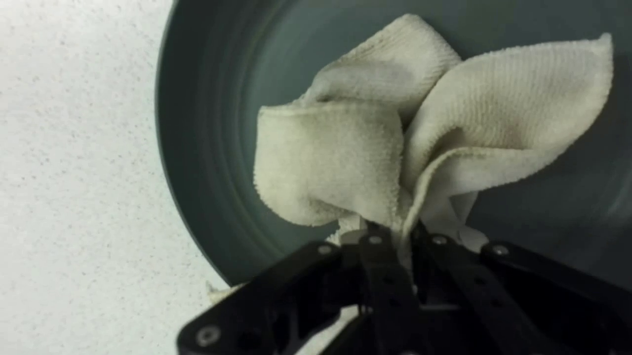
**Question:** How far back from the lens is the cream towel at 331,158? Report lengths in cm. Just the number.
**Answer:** 15.1

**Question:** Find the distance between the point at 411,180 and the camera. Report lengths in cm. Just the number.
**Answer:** 15.0

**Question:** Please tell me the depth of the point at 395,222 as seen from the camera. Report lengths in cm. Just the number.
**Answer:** 14.7

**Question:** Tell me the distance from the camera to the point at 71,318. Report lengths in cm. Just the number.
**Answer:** 30.6

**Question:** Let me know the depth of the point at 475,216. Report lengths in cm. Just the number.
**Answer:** 19.9

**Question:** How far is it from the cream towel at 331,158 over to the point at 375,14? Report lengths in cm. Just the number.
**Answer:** 7.9

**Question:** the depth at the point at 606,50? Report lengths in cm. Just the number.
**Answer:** 13.0

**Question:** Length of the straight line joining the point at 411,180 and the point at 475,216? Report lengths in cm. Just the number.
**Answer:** 7.1

